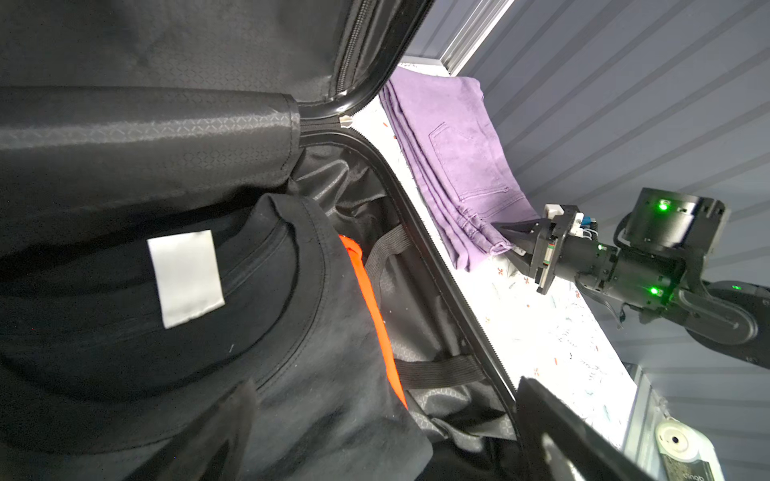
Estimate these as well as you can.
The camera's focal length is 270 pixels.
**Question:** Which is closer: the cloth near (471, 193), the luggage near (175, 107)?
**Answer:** The luggage

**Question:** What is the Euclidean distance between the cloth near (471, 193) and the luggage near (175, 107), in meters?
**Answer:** 0.377 meters

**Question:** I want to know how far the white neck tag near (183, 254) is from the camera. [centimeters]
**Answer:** 15.5 centimeters

